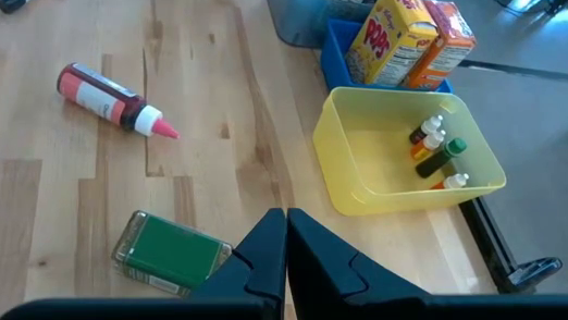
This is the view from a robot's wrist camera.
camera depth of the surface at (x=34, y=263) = 0.255 metres
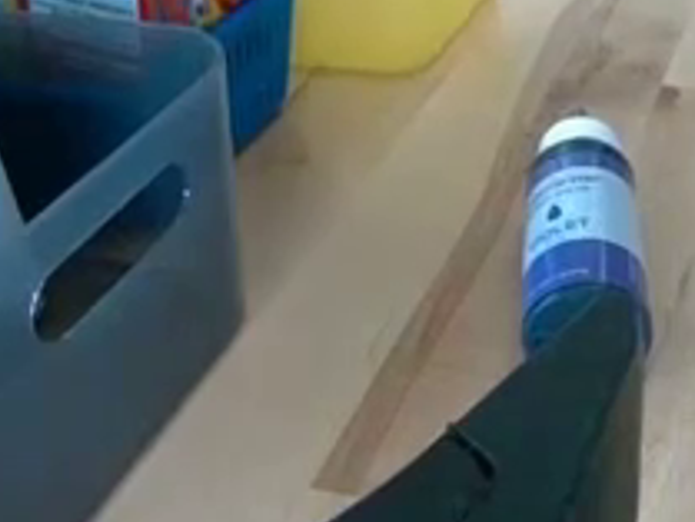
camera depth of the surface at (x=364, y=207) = 0.353 metres
